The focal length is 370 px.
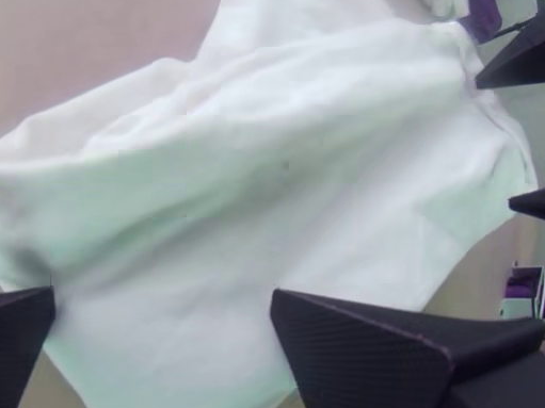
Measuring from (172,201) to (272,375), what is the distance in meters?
0.07

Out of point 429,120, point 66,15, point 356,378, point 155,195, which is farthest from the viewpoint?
point 429,120

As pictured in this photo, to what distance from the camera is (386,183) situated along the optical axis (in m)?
0.15

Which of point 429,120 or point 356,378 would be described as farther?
point 429,120

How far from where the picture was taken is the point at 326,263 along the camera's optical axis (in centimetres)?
13.3

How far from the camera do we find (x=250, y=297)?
0.12 metres

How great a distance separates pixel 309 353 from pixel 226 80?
9.3cm

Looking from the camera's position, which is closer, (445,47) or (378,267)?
(378,267)

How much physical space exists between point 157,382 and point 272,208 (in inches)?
2.79

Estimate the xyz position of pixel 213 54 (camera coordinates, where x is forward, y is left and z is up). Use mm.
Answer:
(138, 21, 60)

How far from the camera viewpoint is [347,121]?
13.6cm

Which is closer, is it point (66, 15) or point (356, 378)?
point (356, 378)

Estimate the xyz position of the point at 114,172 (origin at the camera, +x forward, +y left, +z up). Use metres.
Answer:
(0.094, 0.043, 0.009)

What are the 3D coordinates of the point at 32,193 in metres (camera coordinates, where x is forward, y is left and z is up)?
(0.088, 0.067, 0.003)

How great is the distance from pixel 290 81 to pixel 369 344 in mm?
95

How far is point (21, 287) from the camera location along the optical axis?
9.5 centimetres

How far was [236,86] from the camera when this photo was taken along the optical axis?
12.1 centimetres

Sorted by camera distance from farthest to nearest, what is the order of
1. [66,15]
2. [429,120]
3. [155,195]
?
[429,120] > [66,15] > [155,195]

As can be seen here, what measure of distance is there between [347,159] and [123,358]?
108mm

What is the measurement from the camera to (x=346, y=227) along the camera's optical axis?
140 mm

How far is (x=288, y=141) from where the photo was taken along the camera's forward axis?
121 mm

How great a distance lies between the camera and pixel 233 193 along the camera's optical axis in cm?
11.7

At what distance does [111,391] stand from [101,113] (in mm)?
99
